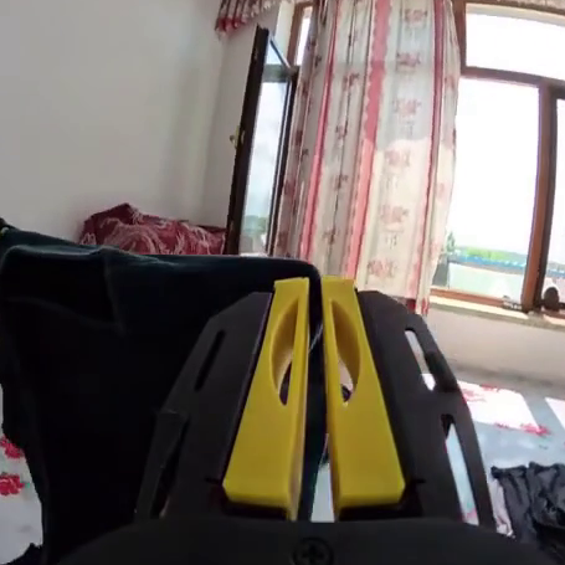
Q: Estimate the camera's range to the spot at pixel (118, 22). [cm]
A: 173.8
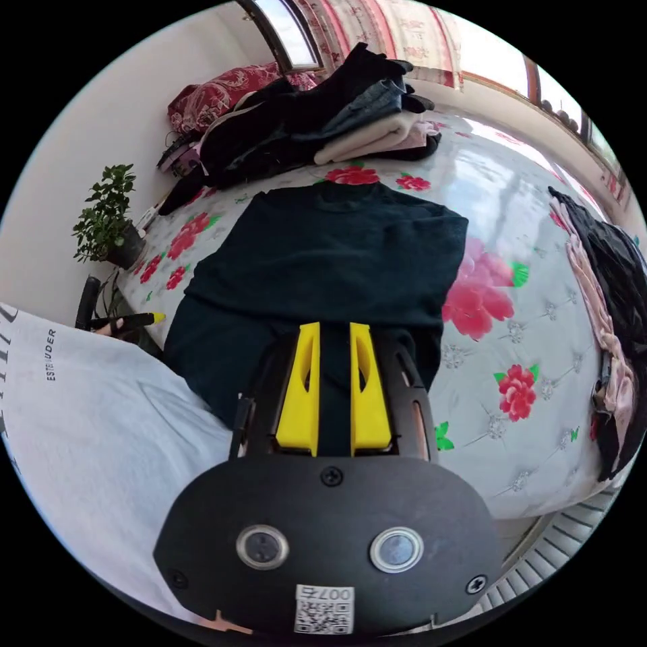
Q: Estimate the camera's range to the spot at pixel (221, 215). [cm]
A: 51.3
